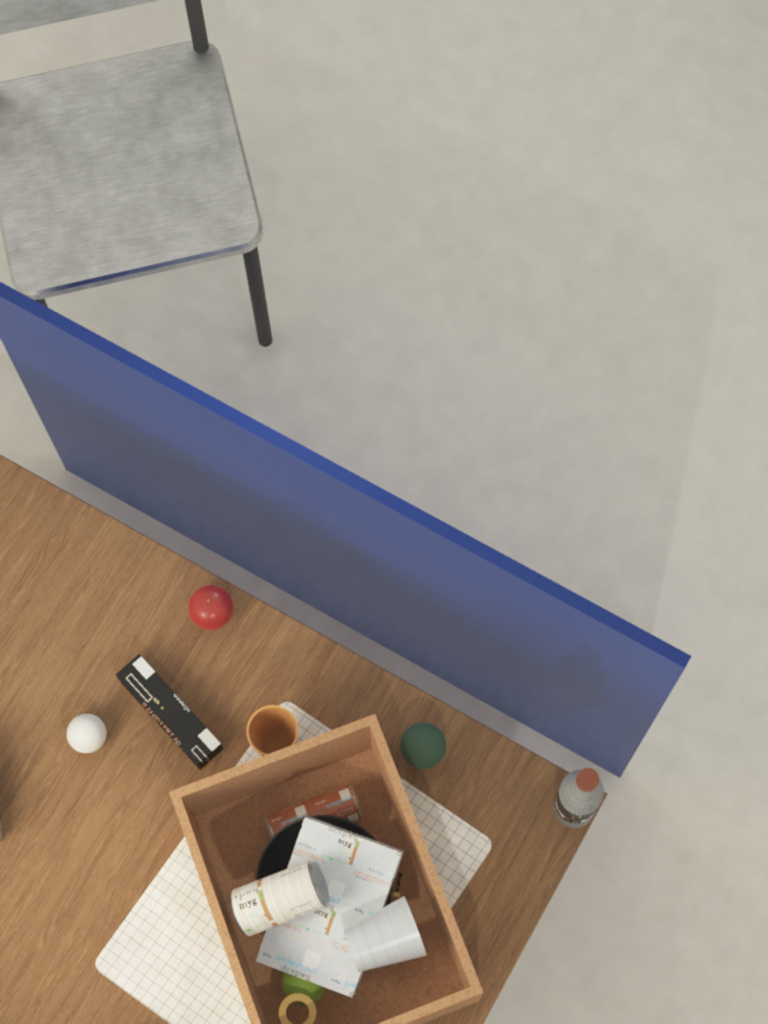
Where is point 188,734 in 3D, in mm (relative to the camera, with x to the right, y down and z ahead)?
(-282, 320, 2824)

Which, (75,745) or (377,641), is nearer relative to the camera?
(75,745)

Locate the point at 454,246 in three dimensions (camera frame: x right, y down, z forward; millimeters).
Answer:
(139, -522, 3856)

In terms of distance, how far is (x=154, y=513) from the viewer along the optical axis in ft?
11.964

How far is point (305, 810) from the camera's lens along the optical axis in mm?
2774

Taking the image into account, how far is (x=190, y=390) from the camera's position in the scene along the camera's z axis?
2.849 m

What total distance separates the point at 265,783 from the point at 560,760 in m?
0.893

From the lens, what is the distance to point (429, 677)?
359.1 centimetres

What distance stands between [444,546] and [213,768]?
46.7 cm

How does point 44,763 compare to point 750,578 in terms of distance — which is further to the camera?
point 750,578

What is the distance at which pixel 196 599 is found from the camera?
2870mm

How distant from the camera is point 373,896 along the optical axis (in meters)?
2.663

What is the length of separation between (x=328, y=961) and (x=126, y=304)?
1.600 meters

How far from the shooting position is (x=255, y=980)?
2753 millimetres

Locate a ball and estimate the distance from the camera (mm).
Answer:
(423, 745), 2791 mm

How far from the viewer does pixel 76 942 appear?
277.6 cm

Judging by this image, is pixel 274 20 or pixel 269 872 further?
pixel 274 20

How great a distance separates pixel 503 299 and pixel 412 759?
4.238ft
